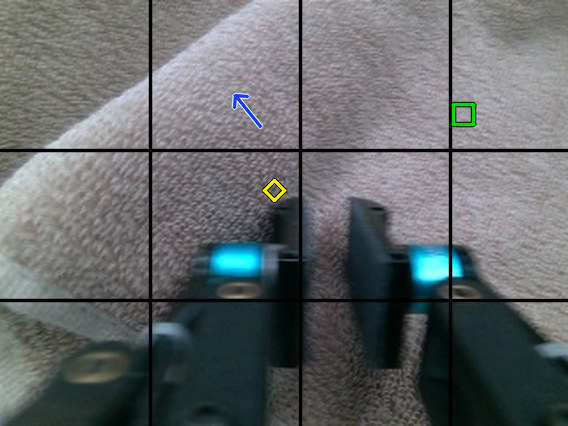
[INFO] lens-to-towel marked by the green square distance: 15.1 cm
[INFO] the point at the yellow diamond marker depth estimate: 11.2 cm
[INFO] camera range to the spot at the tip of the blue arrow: 11.1 cm
